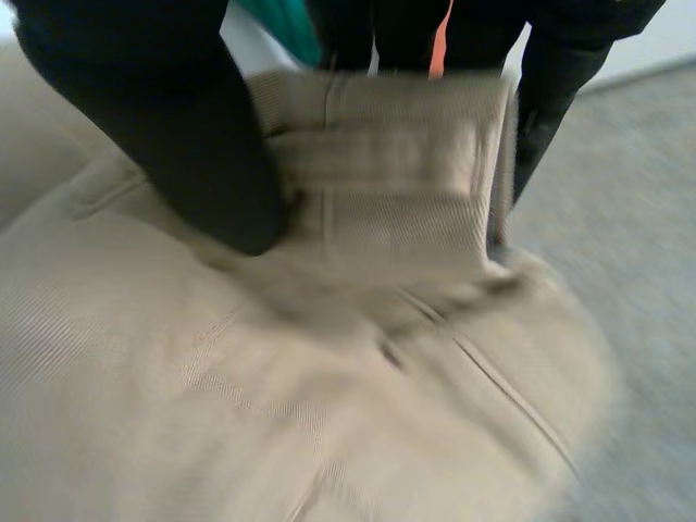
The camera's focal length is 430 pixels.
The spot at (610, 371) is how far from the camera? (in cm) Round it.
That's 55 centimetres.
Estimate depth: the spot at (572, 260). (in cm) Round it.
The spot at (572, 260) sits about 65 centimetres away.
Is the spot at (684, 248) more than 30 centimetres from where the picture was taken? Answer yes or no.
yes
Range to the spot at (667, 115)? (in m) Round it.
Depth: 0.70 metres.
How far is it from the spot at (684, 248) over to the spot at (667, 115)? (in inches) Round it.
About 10 inches, straight-line.
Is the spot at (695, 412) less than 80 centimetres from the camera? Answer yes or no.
yes
